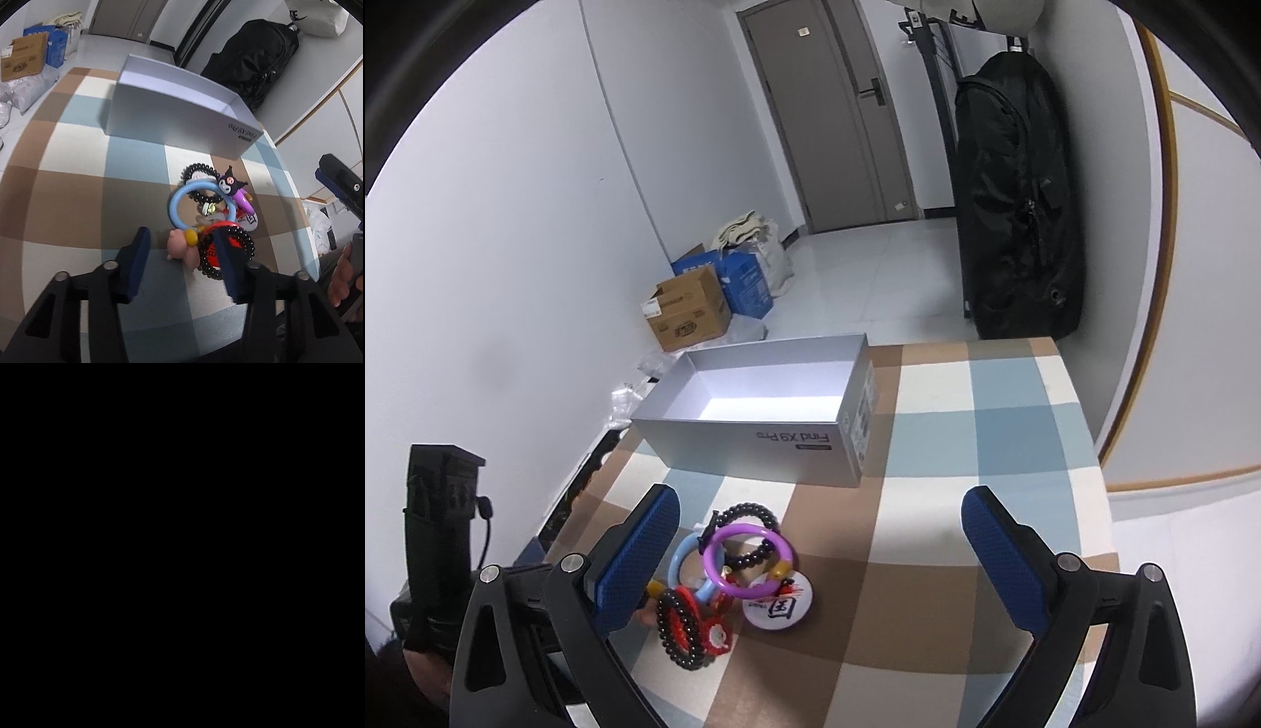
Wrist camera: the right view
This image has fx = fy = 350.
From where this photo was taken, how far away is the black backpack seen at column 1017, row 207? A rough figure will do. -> 32 cm
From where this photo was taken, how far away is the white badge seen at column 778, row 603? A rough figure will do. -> 17 cm
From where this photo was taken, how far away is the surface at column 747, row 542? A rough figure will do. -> 21 cm
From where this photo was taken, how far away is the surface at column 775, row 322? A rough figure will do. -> 143 cm
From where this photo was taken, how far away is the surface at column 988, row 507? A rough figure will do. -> 9 cm
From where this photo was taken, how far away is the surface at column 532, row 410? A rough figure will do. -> 75 cm
